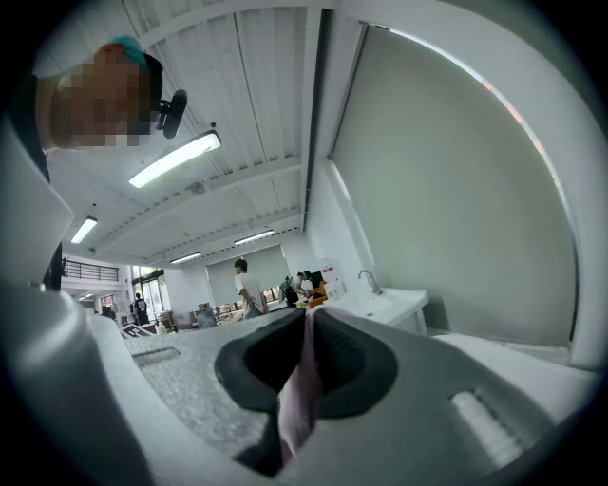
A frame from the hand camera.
Query: How far back from the lens is point (195, 162)?
A) 335 centimetres
B) 157 centimetres
Result: B)
Query: Determine the additional camera distance of point (294, 269) over point (212, 208).
A) 224 centimetres
B) 135 centimetres
Result: A)
Query: Find the distance between point (278, 274) and the camera.
A) 498 centimetres
B) 175 centimetres
C) 295 centimetres
D) 104 centimetres
Result: A)
Query: From where this photo was taken, how far away is point (244, 267)?
A) 226 centimetres
B) 133 centimetres
C) 384 centimetres
Result: A)
Query: Estimate the camera's range to point (176, 270).
A) 216 centimetres
B) 458 centimetres
C) 102 centimetres
Result: B)
Query: Along the viewing direction, how far away is point (286, 151)?
A) 203 centimetres
B) 395 centimetres
C) 105 centimetres
Result: A)
Query: Give the 3D distance separating point (195, 162) and point (286, 151).
A) 43 centimetres
B) 136 centimetres
C) 77 centimetres
Result: B)
